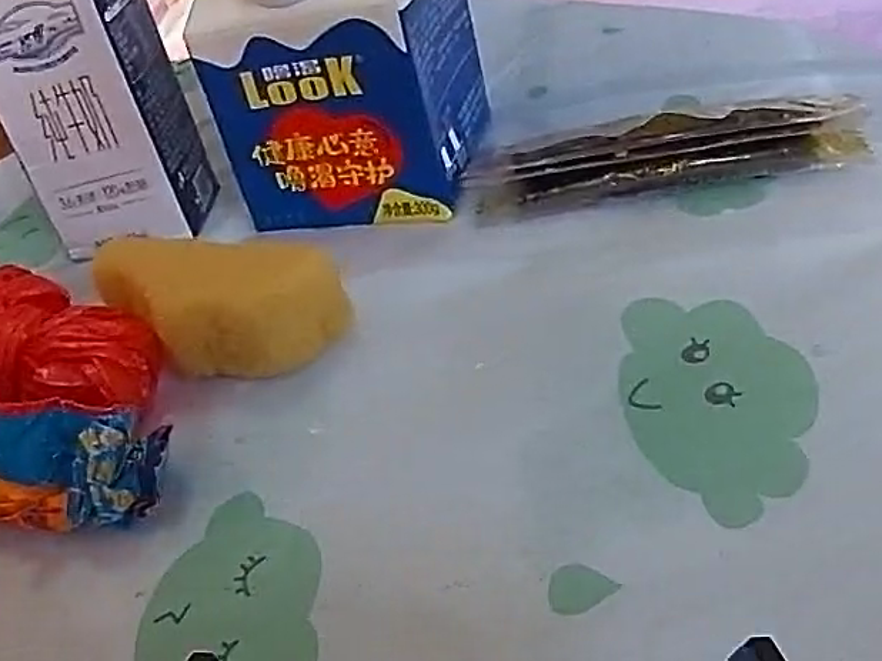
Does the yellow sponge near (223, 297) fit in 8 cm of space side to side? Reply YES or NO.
YES
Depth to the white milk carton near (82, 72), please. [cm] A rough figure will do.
It's 25 cm away.
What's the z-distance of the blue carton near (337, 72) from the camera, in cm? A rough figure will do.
I'd say 25 cm.
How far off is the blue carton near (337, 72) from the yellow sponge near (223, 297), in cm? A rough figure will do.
Just about 8 cm.
